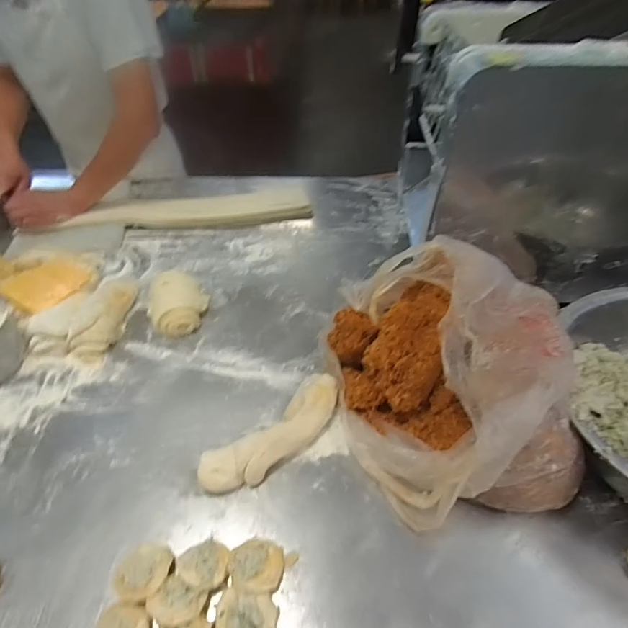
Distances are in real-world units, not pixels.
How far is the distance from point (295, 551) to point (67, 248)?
0.792m

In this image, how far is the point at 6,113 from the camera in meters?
1.005

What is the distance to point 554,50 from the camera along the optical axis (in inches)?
21.59

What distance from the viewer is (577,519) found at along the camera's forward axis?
533mm

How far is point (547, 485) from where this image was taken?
0.485m

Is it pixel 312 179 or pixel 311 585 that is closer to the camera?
pixel 311 585

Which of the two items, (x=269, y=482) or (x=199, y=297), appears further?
(x=199, y=297)

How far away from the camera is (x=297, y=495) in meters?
0.553

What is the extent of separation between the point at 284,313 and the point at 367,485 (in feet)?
1.161

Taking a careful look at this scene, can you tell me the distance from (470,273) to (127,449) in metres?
0.539

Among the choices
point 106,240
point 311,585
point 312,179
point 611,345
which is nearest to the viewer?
point 311,585

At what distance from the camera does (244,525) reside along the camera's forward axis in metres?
0.527

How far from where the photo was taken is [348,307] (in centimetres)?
64.7

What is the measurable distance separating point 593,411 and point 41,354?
83.5cm

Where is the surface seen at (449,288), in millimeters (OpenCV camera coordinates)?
(177, -33, 547)

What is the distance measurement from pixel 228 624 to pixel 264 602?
0.135 ft

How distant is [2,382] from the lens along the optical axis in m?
0.682

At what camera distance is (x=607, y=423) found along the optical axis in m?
0.523

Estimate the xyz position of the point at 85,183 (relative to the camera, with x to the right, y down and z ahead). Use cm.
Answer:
(-53.1, -30.3, 97.4)

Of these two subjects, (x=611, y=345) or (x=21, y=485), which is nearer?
(x=21, y=485)

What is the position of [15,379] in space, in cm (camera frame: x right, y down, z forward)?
(-49.0, 10.8, 68.9)

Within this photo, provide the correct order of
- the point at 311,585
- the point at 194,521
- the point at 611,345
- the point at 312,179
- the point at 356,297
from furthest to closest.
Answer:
the point at 312,179 → the point at 611,345 → the point at 356,297 → the point at 194,521 → the point at 311,585

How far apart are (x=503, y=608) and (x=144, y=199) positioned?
1.133m
